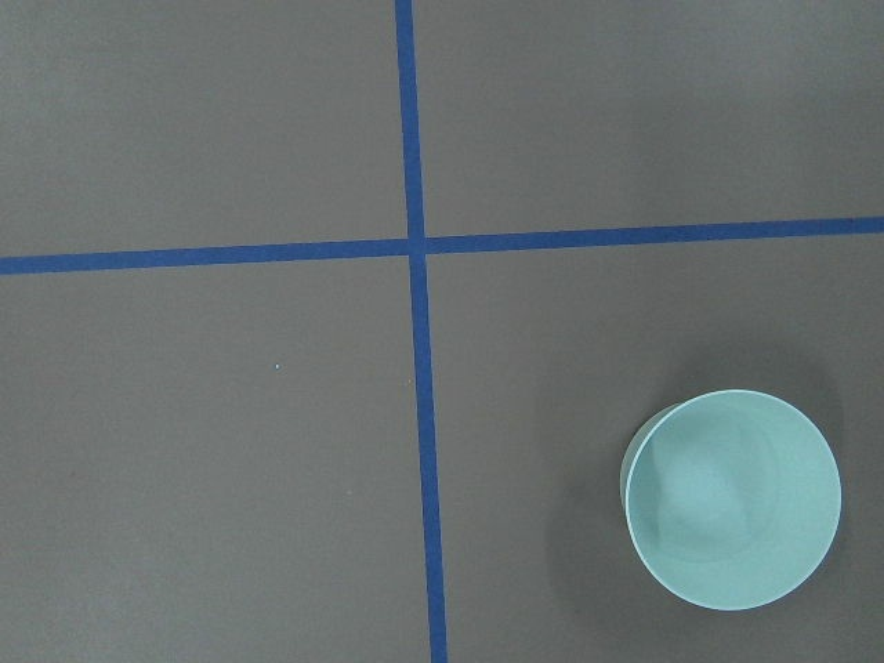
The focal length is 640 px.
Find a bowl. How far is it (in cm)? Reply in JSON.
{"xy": [731, 496], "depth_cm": 39.0}
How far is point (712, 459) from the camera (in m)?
0.390
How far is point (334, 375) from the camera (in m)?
0.382
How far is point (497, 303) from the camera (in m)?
0.385
